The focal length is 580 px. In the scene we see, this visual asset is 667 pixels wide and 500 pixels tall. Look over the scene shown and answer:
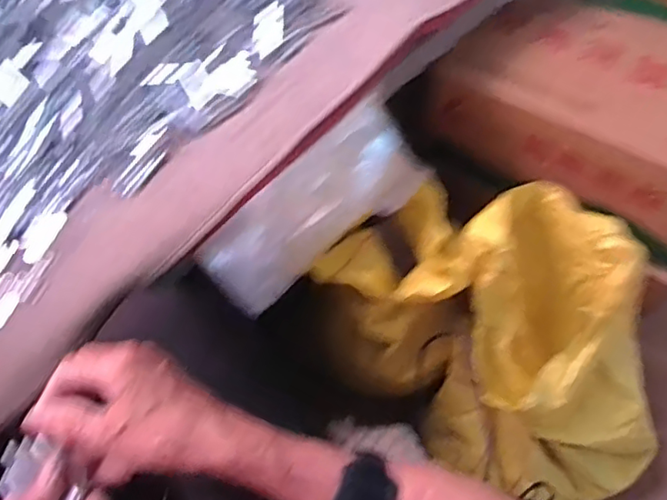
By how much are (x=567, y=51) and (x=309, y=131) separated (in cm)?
38.4

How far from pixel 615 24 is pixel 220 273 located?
23.18 inches

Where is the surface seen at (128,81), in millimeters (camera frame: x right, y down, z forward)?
(-202, -166, 586)

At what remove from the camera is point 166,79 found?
59.3 cm

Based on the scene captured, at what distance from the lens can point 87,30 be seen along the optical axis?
1.936ft

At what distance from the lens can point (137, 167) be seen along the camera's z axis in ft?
1.851

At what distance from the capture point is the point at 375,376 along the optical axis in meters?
0.772

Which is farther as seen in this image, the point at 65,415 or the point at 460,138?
the point at 460,138

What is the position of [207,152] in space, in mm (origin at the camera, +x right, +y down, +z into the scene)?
(-123, -95, 574)

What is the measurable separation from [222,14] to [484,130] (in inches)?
14.38

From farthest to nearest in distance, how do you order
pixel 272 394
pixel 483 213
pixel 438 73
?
pixel 272 394
pixel 438 73
pixel 483 213

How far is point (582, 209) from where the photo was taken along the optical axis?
0.715 metres

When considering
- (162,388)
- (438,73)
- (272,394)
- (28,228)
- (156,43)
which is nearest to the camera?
(162,388)

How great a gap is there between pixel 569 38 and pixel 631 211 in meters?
0.237

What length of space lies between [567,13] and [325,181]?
0.416 m

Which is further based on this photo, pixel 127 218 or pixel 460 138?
pixel 460 138

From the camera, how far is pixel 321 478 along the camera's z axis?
34.5 centimetres

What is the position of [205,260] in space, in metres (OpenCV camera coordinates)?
(-0.122, 0.010, 0.562)

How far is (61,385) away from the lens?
1.218 feet

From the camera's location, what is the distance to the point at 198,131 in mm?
584

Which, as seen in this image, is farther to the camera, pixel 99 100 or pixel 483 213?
pixel 483 213

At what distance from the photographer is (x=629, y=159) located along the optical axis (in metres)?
0.702

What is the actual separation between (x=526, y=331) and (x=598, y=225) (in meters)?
0.163
